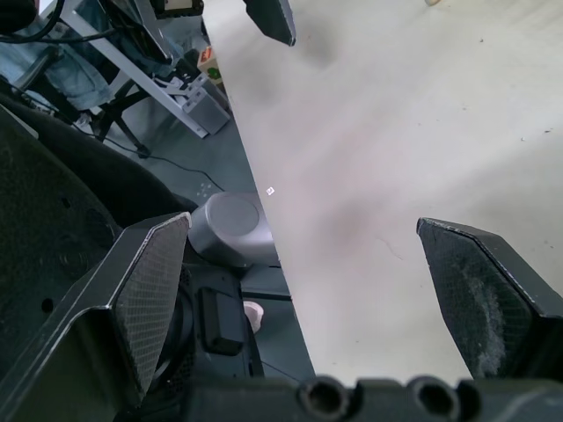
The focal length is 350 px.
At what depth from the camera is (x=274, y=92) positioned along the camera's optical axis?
0.243m

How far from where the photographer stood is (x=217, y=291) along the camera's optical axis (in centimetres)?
33.7

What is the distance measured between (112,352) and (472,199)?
0.461 feet

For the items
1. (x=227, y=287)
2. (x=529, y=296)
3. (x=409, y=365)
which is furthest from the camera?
(x=227, y=287)

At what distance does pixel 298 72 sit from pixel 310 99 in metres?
0.030

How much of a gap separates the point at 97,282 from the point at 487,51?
7.58 inches

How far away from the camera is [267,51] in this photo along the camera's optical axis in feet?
0.873

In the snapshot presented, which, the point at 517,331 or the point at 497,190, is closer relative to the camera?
the point at 517,331

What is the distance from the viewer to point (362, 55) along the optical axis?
0.210 meters

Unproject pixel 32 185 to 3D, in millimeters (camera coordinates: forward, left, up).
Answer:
(178, 130, 13)

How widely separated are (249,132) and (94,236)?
4.68 inches

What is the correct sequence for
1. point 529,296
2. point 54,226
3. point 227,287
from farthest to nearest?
point 227,287
point 54,226
point 529,296

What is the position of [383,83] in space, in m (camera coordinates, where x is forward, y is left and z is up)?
(0.193, -0.057, 0.071)

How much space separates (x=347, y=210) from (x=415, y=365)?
76mm

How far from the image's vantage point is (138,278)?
0.227 feet

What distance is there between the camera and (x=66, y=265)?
7.00 inches

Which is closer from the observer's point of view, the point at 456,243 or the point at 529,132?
the point at 456,243

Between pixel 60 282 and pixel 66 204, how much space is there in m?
0.046

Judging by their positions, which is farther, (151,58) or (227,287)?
(227,287)

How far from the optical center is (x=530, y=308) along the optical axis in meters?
0.060

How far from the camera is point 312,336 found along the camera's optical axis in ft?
0.520

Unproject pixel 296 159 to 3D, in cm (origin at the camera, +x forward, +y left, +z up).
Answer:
(20.7, -0.8, 3.1)

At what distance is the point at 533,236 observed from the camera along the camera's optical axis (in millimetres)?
127
